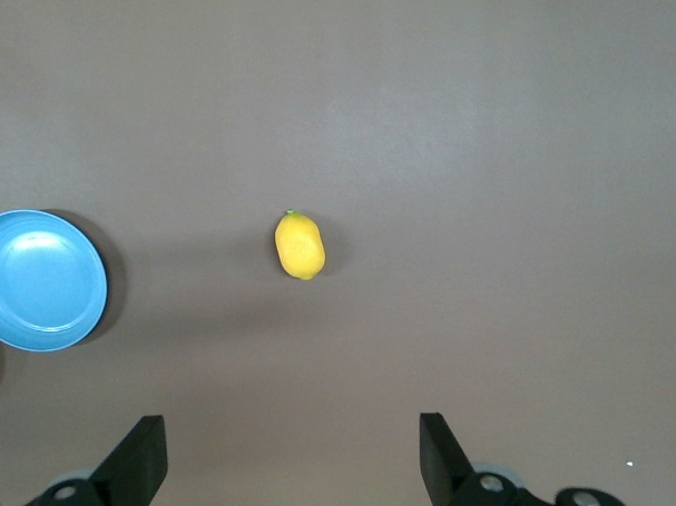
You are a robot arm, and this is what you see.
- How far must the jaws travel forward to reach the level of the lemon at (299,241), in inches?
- approximately 15.4 in
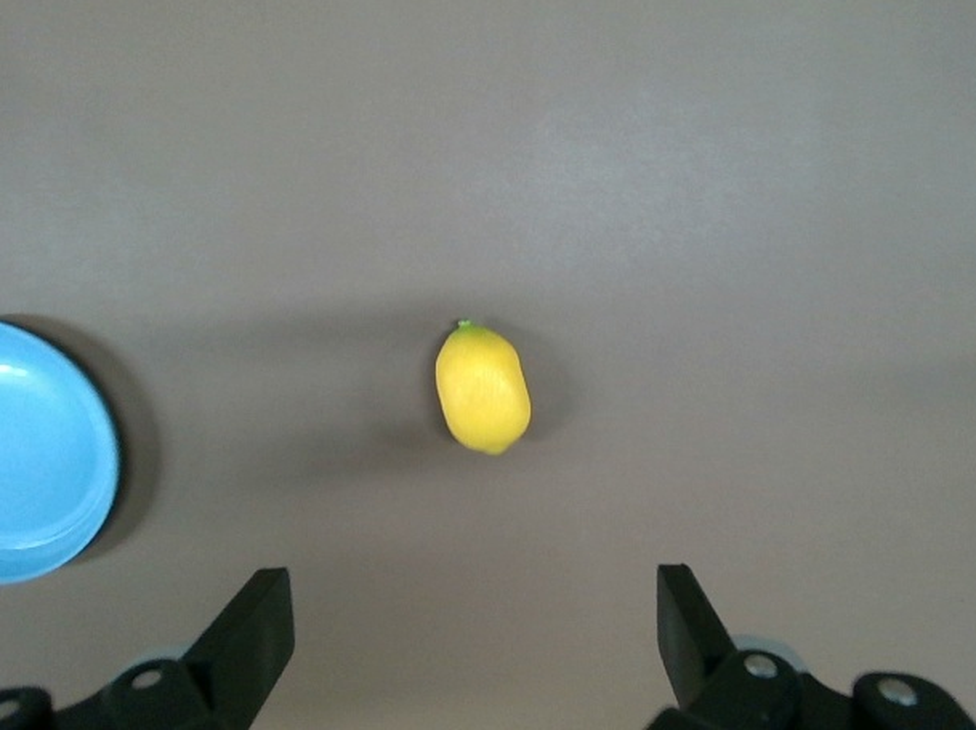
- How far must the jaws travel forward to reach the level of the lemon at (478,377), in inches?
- approximately 9.7 in
